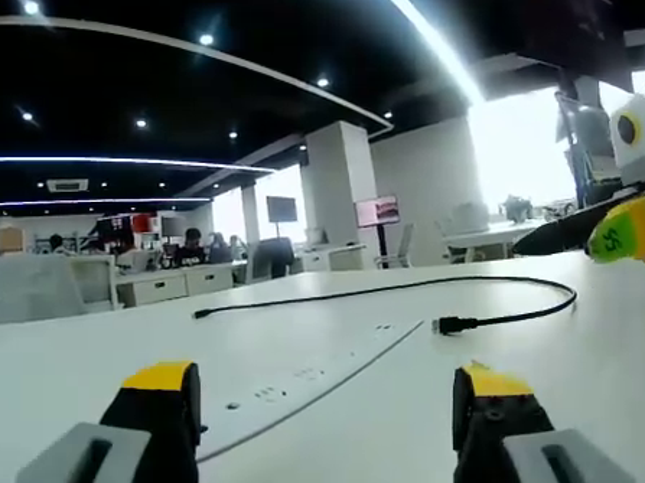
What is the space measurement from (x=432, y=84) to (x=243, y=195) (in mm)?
4429

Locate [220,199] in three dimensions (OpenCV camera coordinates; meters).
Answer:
(-2.162, -0.865, 6.137)

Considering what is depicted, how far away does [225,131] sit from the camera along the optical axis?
14.638 feet

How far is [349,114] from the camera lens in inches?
174.04

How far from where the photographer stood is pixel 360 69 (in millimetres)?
3245

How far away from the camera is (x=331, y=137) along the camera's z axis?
433.0 cm

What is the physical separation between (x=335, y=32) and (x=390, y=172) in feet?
10.642

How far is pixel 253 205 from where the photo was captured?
251.09 inches

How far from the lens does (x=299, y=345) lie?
1.052 ft

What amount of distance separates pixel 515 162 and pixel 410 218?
6.940 feet

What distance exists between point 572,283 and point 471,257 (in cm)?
172.0

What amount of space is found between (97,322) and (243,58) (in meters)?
3.050

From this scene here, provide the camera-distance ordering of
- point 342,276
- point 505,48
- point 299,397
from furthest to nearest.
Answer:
1. point 505,48
2. point 342,276
3. point 299,397

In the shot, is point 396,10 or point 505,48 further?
point 505,48

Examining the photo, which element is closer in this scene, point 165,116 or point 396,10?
point 396,10

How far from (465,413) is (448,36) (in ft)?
11.908

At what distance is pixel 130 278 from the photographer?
176.6cm

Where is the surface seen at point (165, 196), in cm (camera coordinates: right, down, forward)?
(-329.8, -89.7, 573.5)

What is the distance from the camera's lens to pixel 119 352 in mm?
303

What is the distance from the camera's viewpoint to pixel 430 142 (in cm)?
483.3

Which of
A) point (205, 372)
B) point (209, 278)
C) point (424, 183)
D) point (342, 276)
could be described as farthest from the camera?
point (424, 183)

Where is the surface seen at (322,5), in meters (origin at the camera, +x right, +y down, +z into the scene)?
(0.006, -2.073, 2.089)
